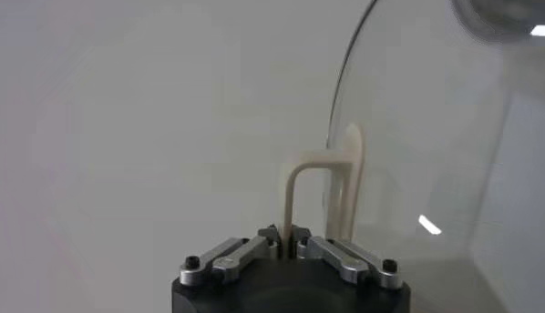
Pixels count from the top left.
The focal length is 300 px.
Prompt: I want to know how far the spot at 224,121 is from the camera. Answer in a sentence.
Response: It's roughly 22.8 inches from the lens.

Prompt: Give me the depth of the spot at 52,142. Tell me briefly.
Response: 26.2 inches from the camera.

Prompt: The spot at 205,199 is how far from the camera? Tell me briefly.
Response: Depth: 25.3 inches.

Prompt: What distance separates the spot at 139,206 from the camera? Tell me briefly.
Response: Somewhere near 26.3 inches.

